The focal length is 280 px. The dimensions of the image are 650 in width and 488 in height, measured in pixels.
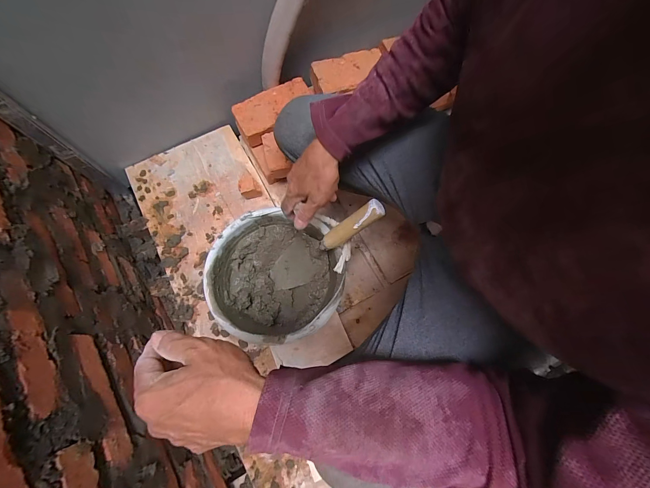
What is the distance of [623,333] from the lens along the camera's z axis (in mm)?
153

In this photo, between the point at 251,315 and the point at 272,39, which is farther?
the point at 272,39

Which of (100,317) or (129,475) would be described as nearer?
(129,475)

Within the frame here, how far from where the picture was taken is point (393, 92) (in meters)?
0.35

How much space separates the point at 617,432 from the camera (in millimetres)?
151

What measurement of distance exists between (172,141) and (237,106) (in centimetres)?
24.0

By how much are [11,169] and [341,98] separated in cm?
52.3

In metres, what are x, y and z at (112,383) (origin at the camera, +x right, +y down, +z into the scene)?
(-0.305, 0.200, 0.408)

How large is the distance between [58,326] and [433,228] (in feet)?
1.74

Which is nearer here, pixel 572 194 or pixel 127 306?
pixel 572 194

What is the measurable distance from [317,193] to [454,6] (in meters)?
0.25

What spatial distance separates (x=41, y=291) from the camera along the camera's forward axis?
14.69 inches

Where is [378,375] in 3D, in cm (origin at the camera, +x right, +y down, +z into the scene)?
(4.7, 11.4, 24.5)

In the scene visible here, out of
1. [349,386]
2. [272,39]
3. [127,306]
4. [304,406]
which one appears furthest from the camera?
[272,39]

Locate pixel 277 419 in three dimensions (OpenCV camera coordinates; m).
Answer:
(-0.033, 0.122, 0.197)

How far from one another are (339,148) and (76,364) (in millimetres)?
440

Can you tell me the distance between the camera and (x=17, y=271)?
14.06 inches

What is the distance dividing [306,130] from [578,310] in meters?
0.44

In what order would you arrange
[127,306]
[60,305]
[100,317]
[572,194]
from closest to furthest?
[572,194] → [60,305] → [100,317] → [127,306]

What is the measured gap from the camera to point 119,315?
0.51m

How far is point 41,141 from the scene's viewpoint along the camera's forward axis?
1.798ft

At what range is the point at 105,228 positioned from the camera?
63.2cm

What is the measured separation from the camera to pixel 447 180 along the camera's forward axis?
13.03 inches
